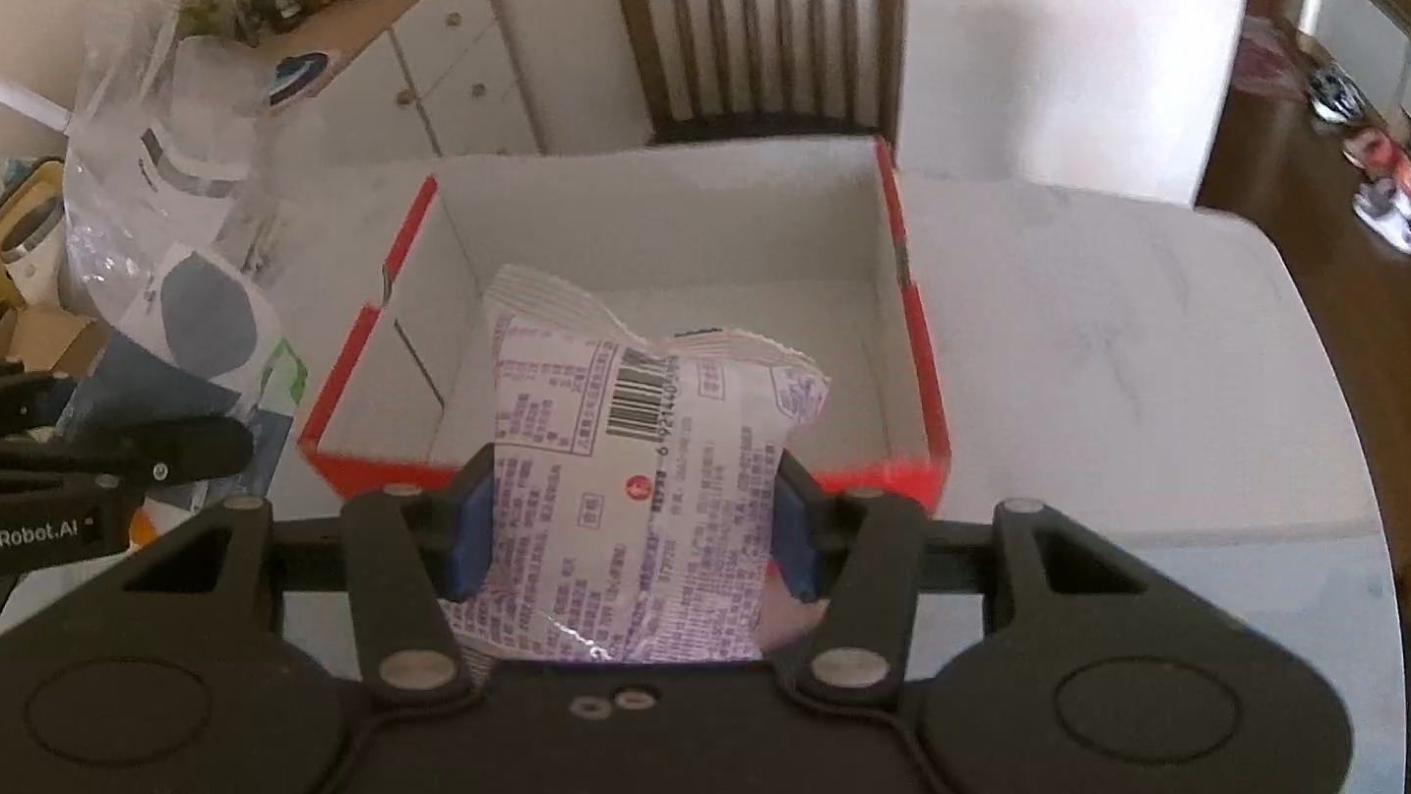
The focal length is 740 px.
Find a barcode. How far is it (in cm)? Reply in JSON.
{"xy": [639, 386], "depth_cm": 13.1}
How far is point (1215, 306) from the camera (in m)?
0.38
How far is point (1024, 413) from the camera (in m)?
0.37
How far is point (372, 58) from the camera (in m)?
0.92
